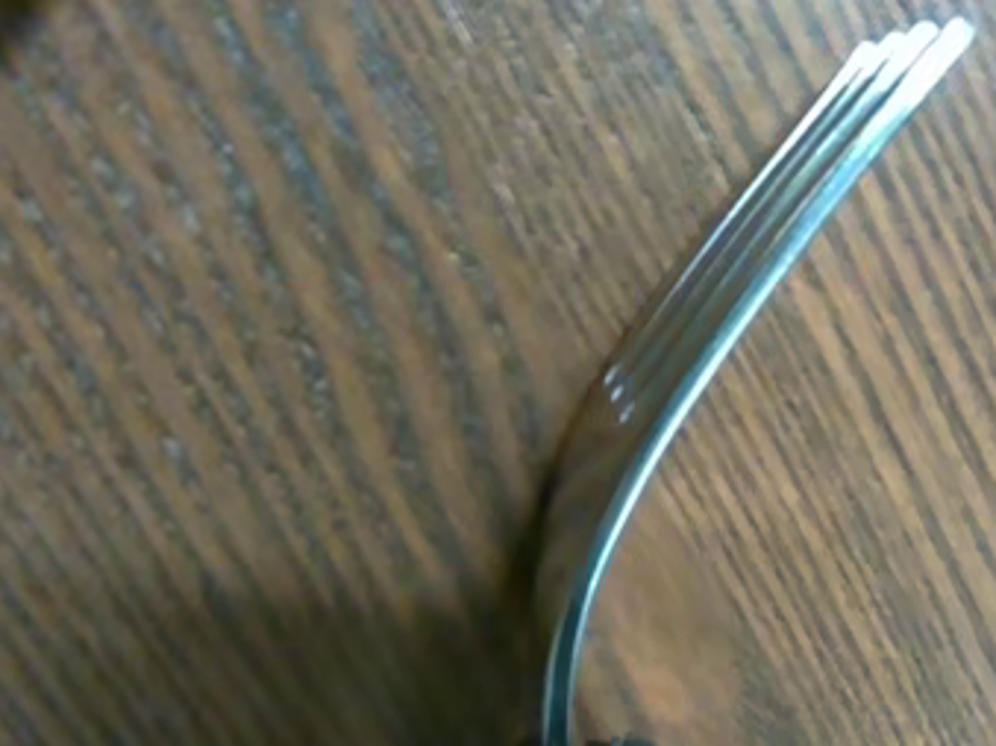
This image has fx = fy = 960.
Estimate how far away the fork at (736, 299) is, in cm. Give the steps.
True size ≈ 6.6 cm
Edge pixels: (543, 683), (866, 43)
Size in pixels = √((866 − 543)² + (683 − 43)²) = 717 px
Distance from the camera = focal length × true size ÷ size in pixels = 960 × 6.6 ÷ 717 = 8.8 cm
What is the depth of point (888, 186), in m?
0.086
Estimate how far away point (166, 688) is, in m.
0.098
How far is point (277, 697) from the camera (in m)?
0.098
